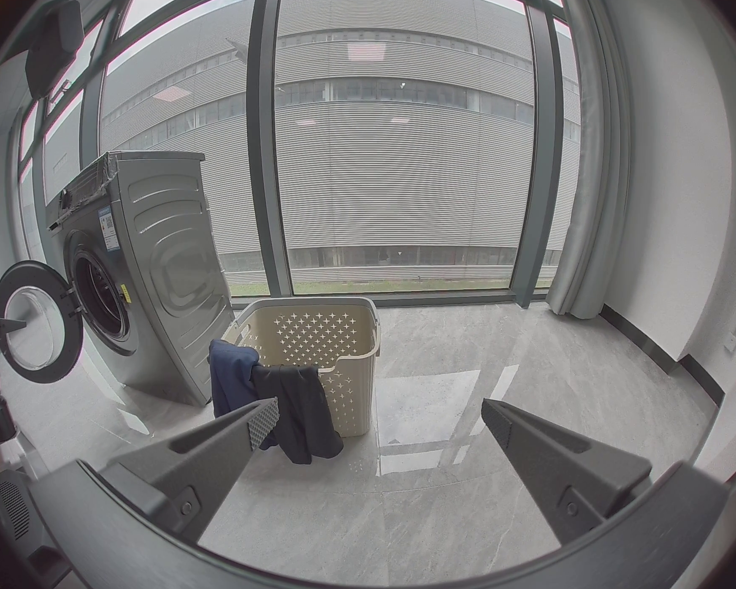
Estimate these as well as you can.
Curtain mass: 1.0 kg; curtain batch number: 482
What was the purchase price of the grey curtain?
The photo cannot tell.
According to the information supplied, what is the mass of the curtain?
The mass of the curtain is given as 1.0 kg.
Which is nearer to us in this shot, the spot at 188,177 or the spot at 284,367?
The spot at 284,367
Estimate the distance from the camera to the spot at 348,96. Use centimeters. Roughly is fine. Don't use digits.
Eighty-two centimetres
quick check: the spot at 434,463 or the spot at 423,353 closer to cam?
The spot at 434,463
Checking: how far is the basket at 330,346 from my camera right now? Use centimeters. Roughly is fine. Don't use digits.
Seventy-one centimetres
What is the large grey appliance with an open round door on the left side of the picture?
It is a front-loading washing machine.
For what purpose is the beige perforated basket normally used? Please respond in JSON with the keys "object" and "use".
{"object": "basket", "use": "holding and carrying laundry"}
